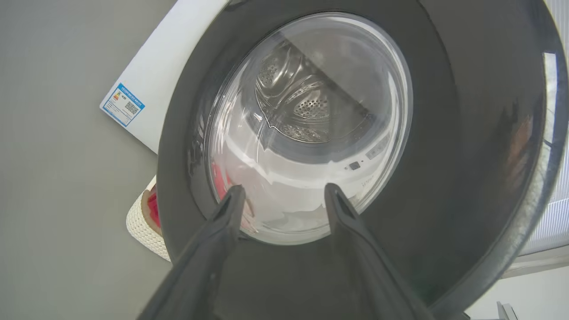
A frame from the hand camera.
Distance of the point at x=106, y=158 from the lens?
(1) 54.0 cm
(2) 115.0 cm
1
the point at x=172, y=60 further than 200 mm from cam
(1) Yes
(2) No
1
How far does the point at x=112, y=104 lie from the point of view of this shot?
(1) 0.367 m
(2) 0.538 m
2
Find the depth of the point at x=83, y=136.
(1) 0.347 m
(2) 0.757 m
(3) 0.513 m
3
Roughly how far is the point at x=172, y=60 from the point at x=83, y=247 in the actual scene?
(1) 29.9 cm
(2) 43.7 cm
2
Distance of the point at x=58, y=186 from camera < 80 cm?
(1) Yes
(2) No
1
